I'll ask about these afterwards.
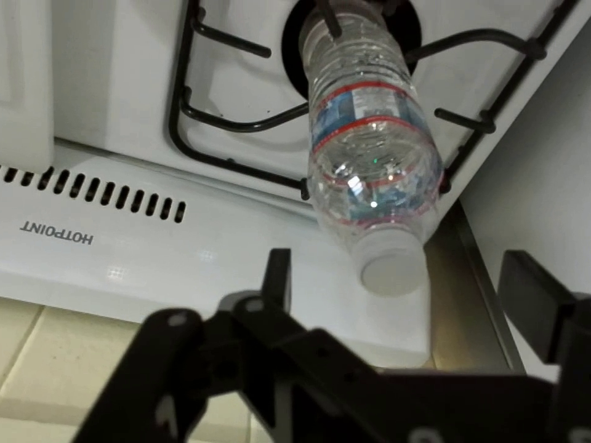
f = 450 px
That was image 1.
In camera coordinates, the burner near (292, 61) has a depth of 0.333 metres.
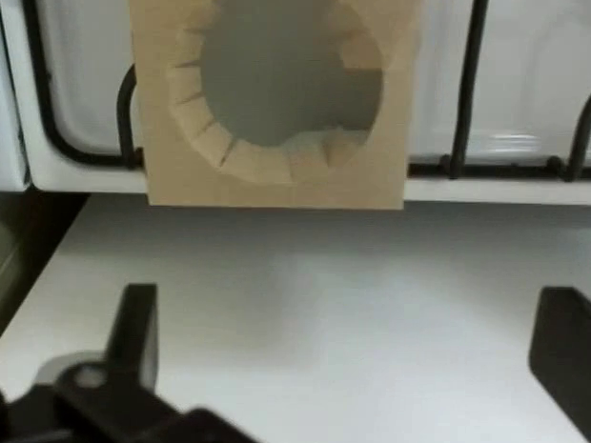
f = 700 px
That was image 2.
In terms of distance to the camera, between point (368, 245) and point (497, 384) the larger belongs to point (368, 245).
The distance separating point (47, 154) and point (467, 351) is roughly 0.259 metres.
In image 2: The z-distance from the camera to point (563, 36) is 0.363 metres.
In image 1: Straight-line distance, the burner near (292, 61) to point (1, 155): 0.214 metres.
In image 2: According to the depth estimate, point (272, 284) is 0.431 metres from the camera.
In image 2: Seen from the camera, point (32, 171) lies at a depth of 0.403 metres.
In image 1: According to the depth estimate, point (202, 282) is 0.338 metres from the camera.
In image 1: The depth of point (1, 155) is 0.320 metres.
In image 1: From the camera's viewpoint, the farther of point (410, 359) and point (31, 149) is point (410, 359).
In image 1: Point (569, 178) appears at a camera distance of 0.340 metres.
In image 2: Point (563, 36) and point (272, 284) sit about 0.205 metres from each other.
